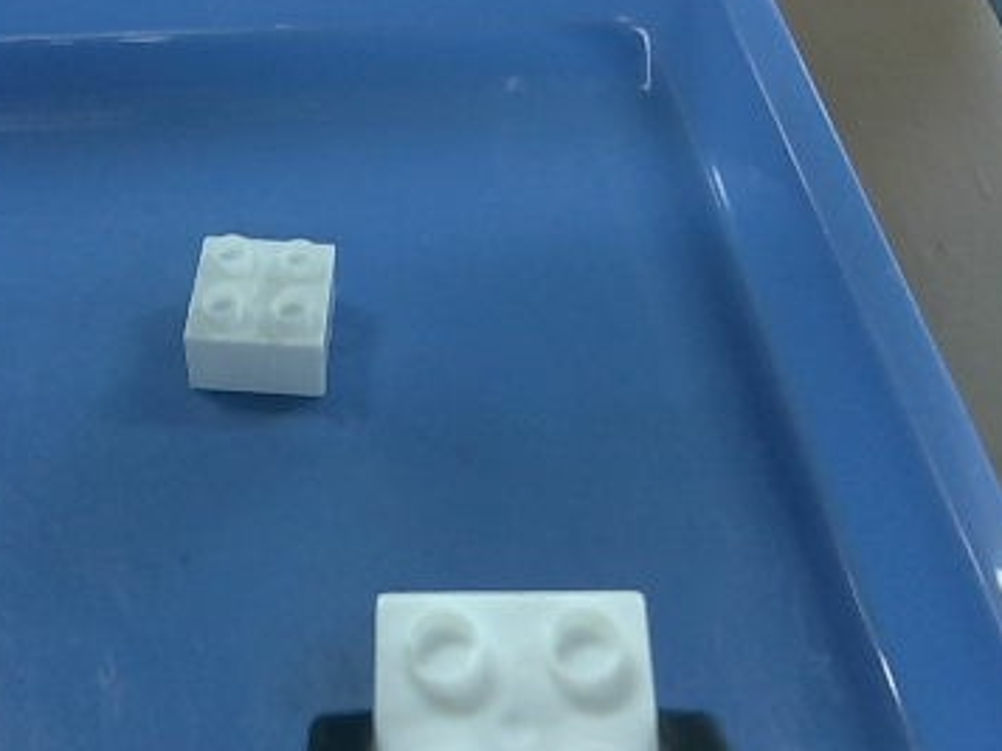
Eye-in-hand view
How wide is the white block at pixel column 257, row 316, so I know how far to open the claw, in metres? roughly 0.033 metres
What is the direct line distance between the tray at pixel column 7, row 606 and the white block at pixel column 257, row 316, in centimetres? roughly 8.2 centimetres
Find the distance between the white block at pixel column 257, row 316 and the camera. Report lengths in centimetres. roughly 29.9 centimetres
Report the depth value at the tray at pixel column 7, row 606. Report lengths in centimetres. roughly 27.2 centimetres
